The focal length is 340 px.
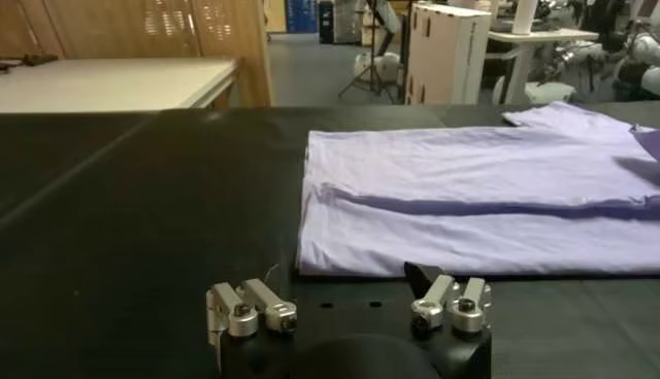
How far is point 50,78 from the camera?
92.7 cm

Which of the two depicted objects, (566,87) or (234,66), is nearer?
(234,66)

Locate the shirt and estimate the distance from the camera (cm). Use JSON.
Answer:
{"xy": [485, 195], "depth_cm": 36.6}

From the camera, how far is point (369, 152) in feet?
1.512

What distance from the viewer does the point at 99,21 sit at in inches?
48.96

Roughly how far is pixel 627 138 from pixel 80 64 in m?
1.418

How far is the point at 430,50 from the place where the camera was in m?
1.503

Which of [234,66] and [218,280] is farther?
[234,66]

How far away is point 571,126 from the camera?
0.530 meters

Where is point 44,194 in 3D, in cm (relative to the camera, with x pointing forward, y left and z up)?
(40.3, 34.3, -0.4)

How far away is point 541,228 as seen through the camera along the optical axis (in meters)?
0.315

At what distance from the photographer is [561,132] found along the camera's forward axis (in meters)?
0.496

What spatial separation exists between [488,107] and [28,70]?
50.83 inches

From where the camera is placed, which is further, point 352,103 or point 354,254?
point 352,103

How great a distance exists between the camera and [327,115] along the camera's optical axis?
593 millimetres

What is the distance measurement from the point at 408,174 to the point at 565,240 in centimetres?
17.1

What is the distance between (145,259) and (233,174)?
0.157 metres

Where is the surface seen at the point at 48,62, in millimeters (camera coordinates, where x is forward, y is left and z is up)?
(1129, 946, 431)
